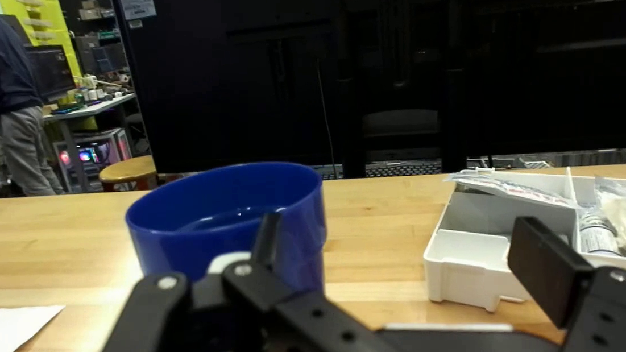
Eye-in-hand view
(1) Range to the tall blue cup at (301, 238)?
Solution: 0.175 m.
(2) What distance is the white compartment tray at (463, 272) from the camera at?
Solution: 0.314 m.
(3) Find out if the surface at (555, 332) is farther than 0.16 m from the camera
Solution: Yep.
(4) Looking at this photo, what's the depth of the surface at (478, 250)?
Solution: 0.328 m.
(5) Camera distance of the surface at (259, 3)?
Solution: 1.070 m.
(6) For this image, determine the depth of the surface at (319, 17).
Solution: 1.053 m.
